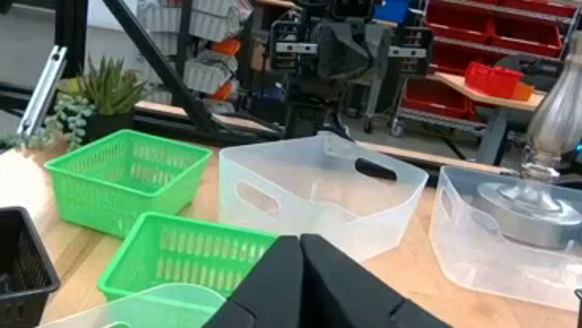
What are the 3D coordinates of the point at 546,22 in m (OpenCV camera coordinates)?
(1.943, -1.081, 4.100)

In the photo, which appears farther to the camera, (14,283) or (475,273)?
(475,273)

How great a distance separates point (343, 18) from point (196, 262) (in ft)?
1.12

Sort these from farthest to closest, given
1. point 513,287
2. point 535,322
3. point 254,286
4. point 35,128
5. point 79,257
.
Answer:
point 35,128 → point 513,287 → point 535,322 → point 79,257 → point 254,286

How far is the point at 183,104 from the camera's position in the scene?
0.75 meters

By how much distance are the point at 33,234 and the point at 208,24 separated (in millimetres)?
2483

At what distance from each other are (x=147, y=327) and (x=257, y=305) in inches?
7.97

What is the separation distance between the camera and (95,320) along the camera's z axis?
0.23m

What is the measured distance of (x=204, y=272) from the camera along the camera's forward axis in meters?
0.39

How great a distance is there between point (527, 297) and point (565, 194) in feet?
0.64

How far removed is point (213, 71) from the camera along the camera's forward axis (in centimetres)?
290.5

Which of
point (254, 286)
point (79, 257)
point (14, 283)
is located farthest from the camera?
point (79, 257)

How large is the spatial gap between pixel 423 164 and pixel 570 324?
36.8 centimetres

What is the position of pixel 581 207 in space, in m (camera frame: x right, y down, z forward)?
(0.338, 0.051, 0.630)

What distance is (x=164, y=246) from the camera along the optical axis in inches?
15.37

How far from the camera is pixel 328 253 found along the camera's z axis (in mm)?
95

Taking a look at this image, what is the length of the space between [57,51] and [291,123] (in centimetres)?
35.1

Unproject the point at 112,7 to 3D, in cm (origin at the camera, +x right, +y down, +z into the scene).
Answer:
(-25.2, -22.1, 70.2)

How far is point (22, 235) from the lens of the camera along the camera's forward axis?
1.140ft

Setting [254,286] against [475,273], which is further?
[475,273]

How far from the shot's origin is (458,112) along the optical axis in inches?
176.12

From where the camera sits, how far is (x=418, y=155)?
0.86 meters

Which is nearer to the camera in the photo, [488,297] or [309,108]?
[488,297]
